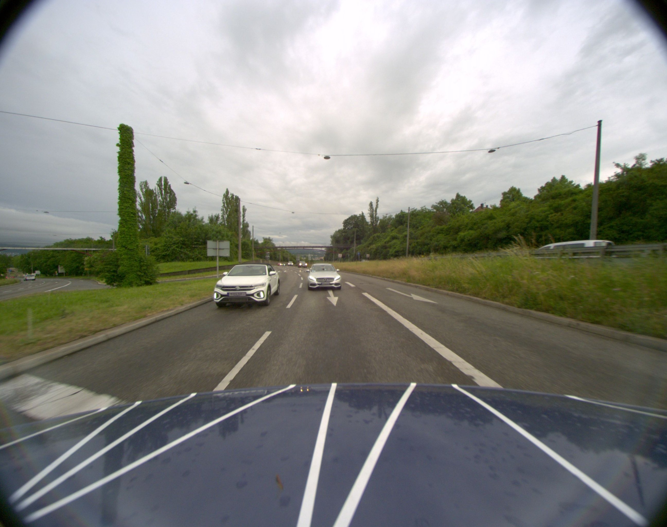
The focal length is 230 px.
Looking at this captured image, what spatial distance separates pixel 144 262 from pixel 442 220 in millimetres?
48732

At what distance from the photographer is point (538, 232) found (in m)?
25.1

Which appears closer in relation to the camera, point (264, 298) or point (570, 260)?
point (264, 298)

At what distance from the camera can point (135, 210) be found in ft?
56.9

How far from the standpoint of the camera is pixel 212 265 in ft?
110

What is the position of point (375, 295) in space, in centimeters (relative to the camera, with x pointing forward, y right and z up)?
(1172, 206, -145)

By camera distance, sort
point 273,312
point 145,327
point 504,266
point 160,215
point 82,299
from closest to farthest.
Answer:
point 145,327 → point 273,312 → point 504,266 → point 82,299 → point 160,215

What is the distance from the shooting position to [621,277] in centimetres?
576

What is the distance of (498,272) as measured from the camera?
32.3ft

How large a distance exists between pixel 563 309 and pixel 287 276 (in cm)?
2264

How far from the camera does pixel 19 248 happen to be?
54782 millimetres

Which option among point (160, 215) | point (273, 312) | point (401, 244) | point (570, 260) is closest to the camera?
point (273, 312)

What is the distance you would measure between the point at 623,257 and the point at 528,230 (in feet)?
80.0

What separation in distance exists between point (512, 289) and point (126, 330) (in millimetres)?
11050

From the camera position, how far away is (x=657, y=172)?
20484 mm

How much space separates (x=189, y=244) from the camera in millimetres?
38319

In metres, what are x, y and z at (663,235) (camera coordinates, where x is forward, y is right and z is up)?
(16.34, 22.90, 2.13)

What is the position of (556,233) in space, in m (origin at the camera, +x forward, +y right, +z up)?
(23.08, 21.86, 3.22)

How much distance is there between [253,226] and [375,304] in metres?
67.4

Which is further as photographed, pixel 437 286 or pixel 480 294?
pixel 437 286

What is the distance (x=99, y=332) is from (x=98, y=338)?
53cm

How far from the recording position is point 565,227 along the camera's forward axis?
22.6m

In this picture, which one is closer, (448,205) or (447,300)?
(447,300)
